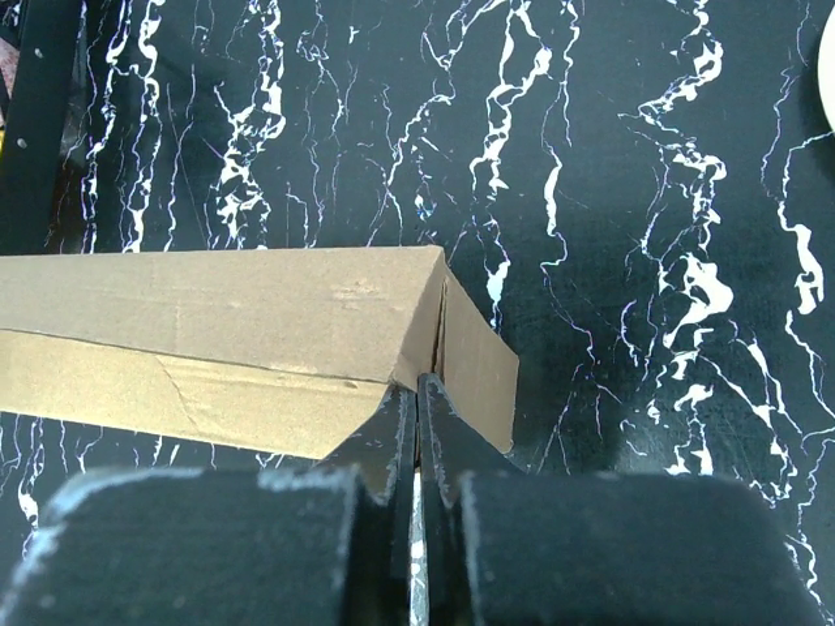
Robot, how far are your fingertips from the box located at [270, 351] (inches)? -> 1.9
